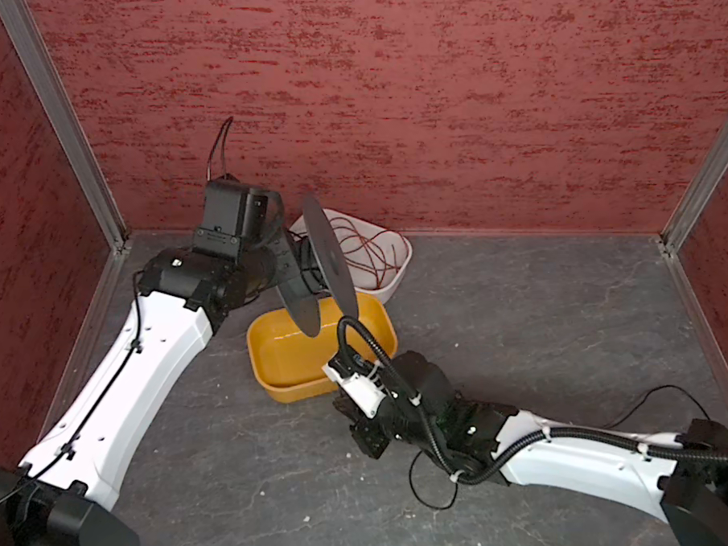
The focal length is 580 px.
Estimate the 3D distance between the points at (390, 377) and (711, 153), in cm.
82.7
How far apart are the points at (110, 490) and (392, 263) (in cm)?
77.6
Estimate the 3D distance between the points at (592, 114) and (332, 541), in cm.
83.9
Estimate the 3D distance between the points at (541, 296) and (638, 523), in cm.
44.6
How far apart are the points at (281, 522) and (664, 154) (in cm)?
95.2
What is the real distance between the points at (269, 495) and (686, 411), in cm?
70.5
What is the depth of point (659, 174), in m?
1.15
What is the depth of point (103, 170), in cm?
115.5
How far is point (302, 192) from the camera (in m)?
1.17
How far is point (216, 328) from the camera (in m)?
0.56
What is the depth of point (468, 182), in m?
1.16
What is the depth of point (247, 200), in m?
0.60
